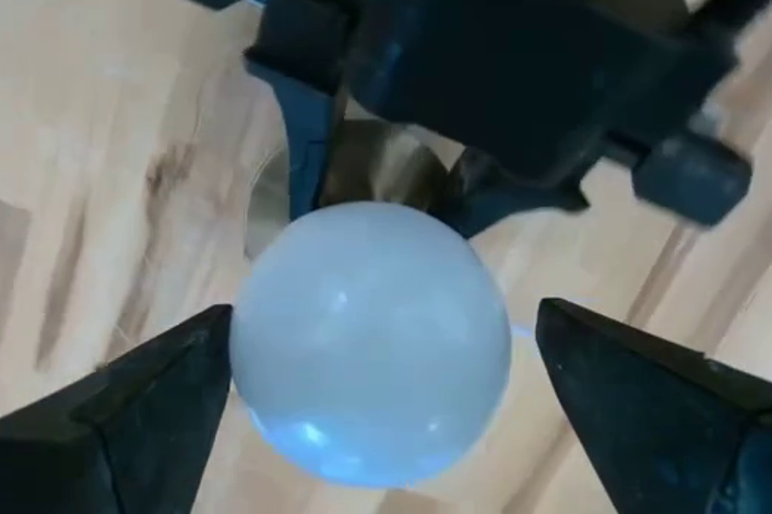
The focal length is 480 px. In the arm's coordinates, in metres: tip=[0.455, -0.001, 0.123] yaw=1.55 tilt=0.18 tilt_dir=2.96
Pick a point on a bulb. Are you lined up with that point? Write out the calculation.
Bulb: at (372, 337)
Spot straight below the gripper: (388, 330)
Offset right in the picture: about -0.005 m
Offset up in the picture: about 0.003 m
Picture right, in the arm's axes = (cos(yaw), sin(yaw)) = (cos(1.55), sin(1.55)) = (0.021, 1.000)
Picture up, in the arm's axes = (-sin(yaw), cos(yaw)) = (-1.000, 0.021)
Move = offset right * picture right + offset up * picture up = -0.005 * (0.021, 1.000) + 0.003 * (-1.000, 0.021) = (-0.003, -0.005) m
Goal = tip + move = (0.455, -0.001) + (-0.003, -0.005) = (0.452, -0.006) m
Length of the move = sqrt((-0.003)^2 + (-0.005)^2) = 0.006 m
Lined up (within 0.02 m)? 0.006 < 0.02, so yes
